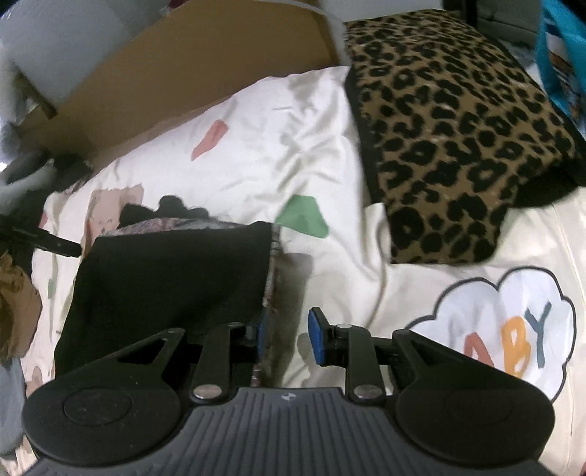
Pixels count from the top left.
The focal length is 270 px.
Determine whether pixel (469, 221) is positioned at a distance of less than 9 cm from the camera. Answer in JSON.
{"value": false}

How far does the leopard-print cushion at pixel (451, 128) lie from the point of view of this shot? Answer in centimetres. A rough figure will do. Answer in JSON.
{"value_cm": 17}

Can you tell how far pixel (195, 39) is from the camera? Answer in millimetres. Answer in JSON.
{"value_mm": 322}

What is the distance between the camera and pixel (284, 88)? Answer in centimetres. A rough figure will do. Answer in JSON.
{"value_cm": 34}

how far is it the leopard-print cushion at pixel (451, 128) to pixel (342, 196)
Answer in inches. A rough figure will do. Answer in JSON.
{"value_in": 4}

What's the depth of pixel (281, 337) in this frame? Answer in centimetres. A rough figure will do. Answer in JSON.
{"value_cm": 21}

